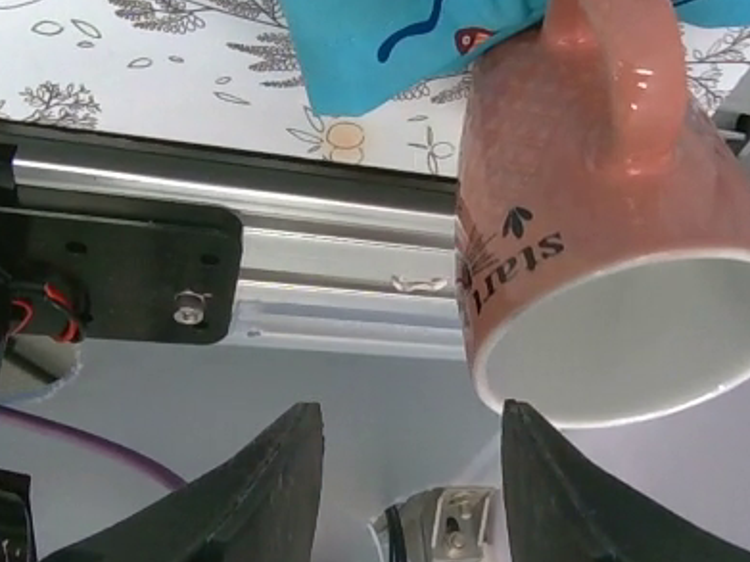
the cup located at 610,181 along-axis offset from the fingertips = 0.028 metres
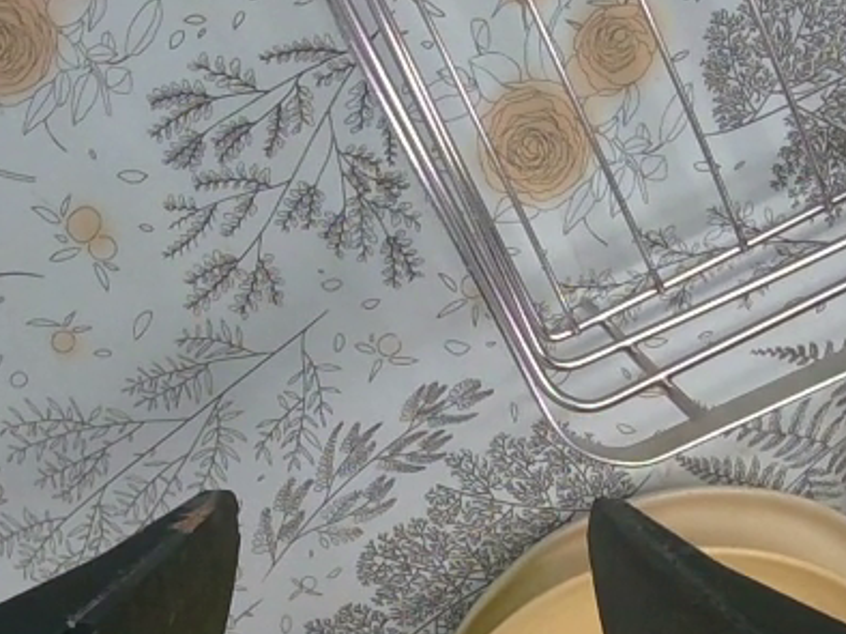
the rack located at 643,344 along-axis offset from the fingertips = 0.131 metres
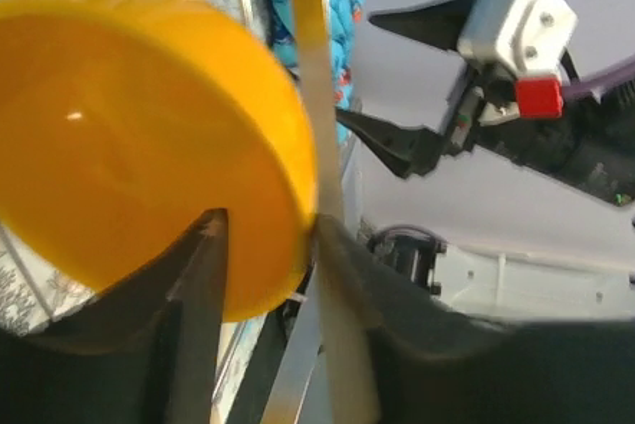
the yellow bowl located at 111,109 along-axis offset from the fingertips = 0.043 metres
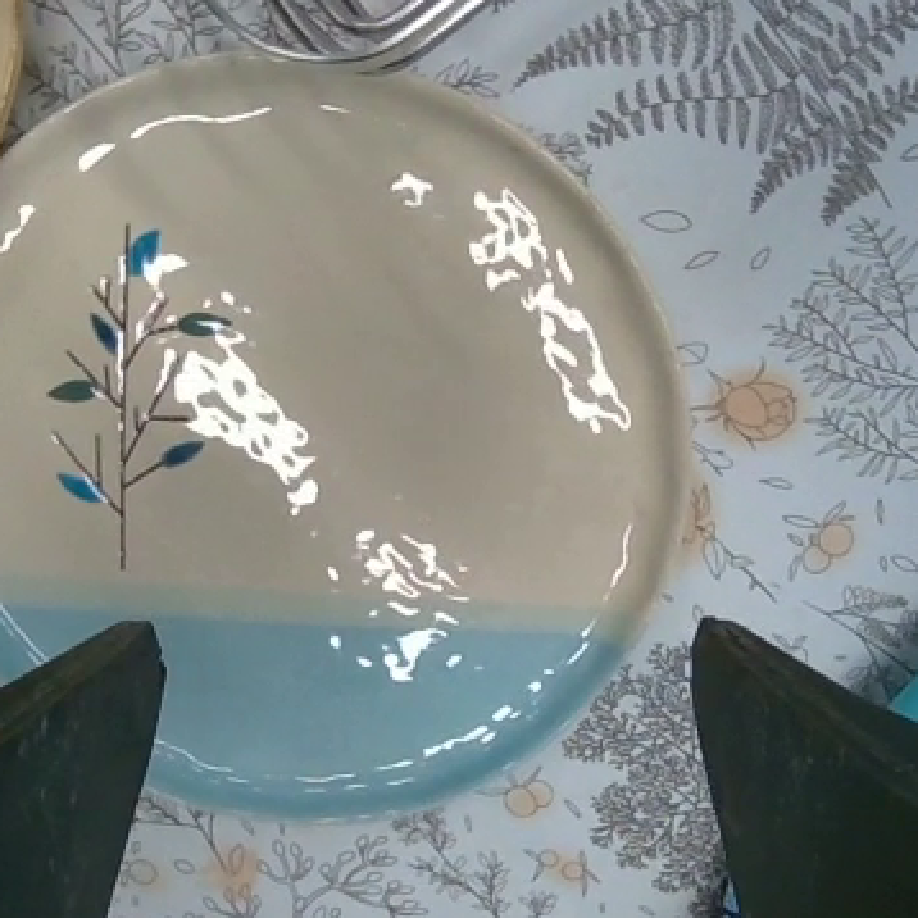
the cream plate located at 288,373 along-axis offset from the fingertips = 0.116 metres
